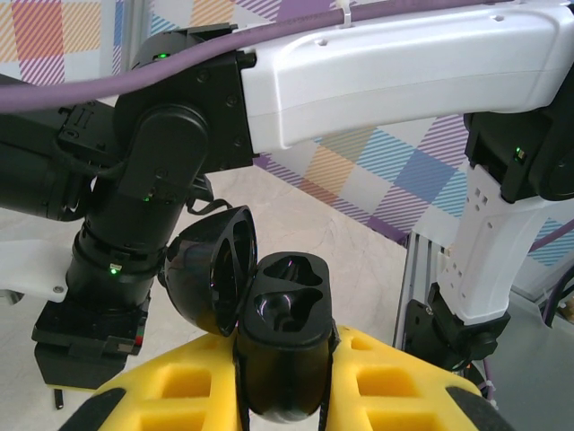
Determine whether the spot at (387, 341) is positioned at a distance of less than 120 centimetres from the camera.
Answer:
Yes
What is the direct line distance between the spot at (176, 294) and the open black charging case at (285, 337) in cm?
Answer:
2.7
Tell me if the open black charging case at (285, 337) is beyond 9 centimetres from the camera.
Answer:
No
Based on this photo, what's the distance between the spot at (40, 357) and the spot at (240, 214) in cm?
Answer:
22.7
